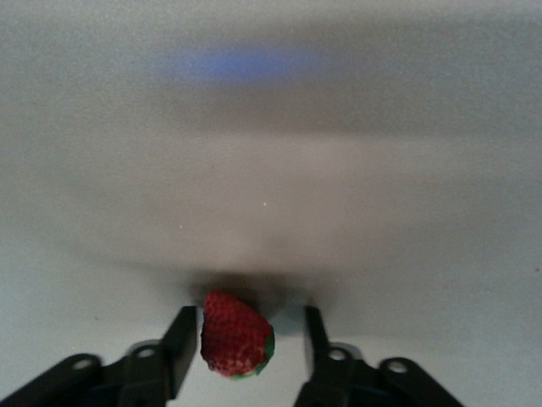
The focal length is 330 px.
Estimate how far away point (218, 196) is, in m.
0.130
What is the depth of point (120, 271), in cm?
15.2
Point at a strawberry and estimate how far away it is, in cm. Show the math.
Location: (238, 338)
Edge pixels: (202, 332), (273, 338)
Size in pixels = √((273 - 202)² + (338 - 332)²) = 71 px
Real size ≈ 3.0 cm
Distance from the camera = focal length × real size / size in pixels = 330 × 3.0 / 71 = 13.9 cm
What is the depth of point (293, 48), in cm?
10.3
